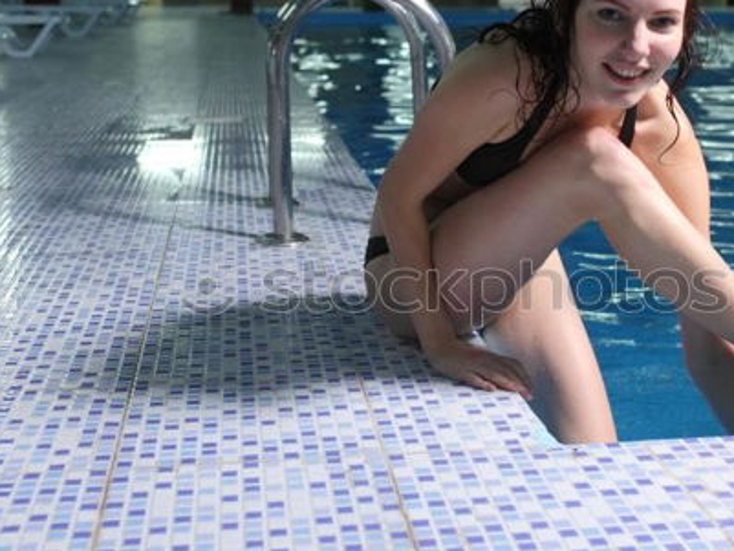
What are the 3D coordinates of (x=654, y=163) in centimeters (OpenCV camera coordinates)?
(51, -20, 216)

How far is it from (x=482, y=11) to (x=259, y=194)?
1760 centimetres

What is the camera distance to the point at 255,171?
14.7 feet

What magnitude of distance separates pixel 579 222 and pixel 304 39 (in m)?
13.8

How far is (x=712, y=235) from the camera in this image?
440 centimetres

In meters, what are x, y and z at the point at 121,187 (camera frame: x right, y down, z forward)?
(-0.82, -0.30, 4.23)

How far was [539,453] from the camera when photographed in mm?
1734

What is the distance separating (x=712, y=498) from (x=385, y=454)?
47cm

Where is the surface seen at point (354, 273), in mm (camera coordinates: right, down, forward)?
(-29, -4, 2906)

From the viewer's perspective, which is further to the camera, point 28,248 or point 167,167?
point 167,167

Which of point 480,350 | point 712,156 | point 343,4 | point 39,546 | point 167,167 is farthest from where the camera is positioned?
point 343,4

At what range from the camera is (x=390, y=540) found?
4.81 ft

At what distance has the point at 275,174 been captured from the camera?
3265 mm

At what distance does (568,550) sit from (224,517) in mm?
433

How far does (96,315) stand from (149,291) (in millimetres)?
212

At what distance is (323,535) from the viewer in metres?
1.49

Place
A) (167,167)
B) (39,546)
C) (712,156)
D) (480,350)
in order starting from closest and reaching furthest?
(39,546) → (480,350) → (167,167) → (712,156)

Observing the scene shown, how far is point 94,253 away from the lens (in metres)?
3.20

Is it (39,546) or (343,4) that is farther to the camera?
(343,4)

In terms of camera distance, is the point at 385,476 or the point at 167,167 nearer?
the point at 385,476

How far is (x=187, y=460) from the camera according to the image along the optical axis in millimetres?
1759

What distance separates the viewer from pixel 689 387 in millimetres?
3092

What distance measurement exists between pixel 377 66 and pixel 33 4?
4.18m
